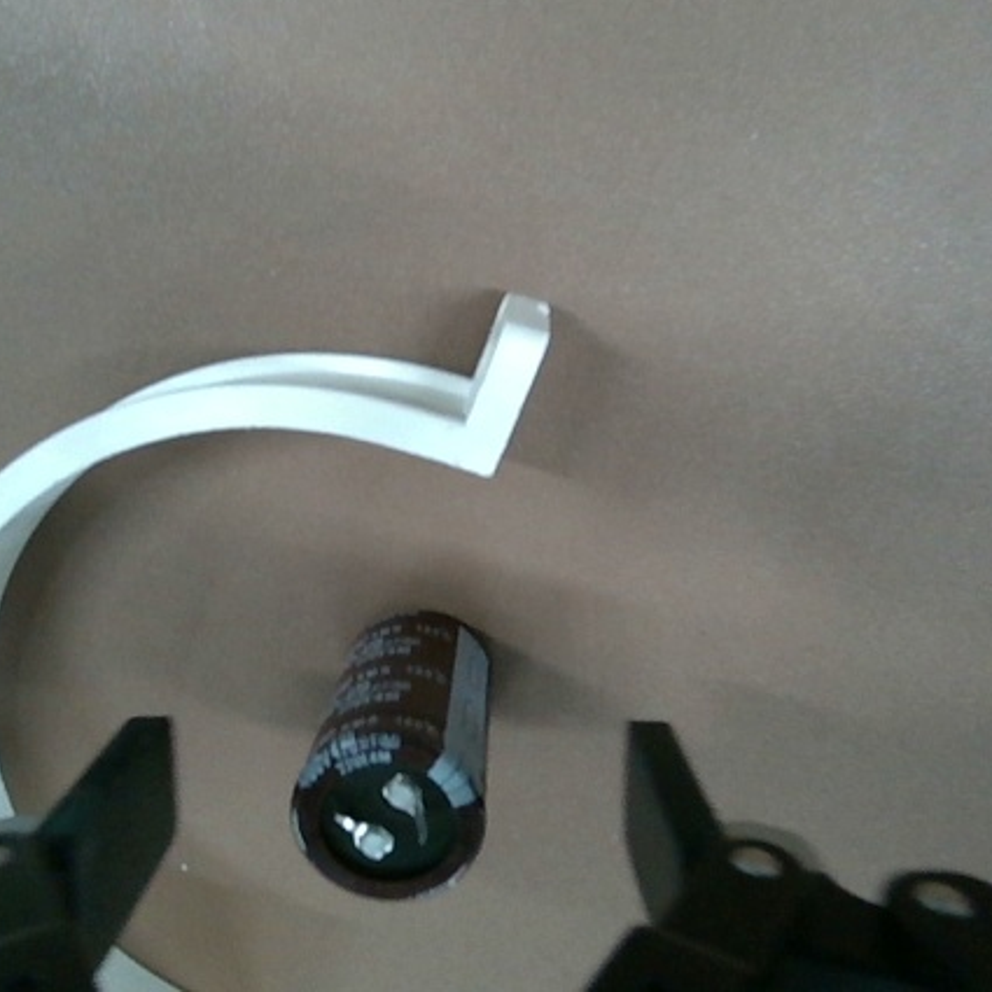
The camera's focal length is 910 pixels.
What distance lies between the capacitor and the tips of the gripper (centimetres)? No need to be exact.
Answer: 3 cm
